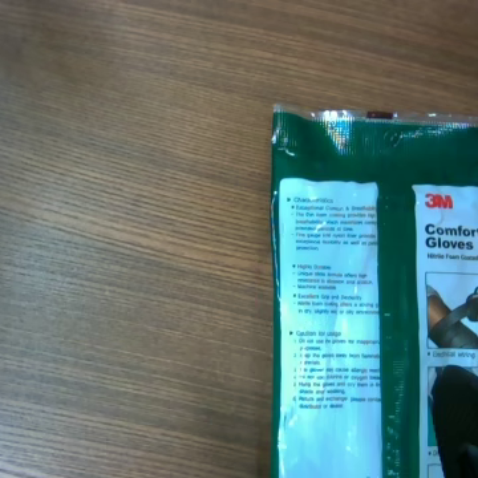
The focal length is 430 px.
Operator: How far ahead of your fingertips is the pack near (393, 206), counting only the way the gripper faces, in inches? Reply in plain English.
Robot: Ignoring sideways offset, the pack near (393, 206) is ahead of the fingertips along the approach axis by 5.8 inches.
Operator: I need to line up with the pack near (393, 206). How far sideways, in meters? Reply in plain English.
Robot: The left-right offset of the pack near (393, 206) with respect to the end effector is 0.098 meters to the right.
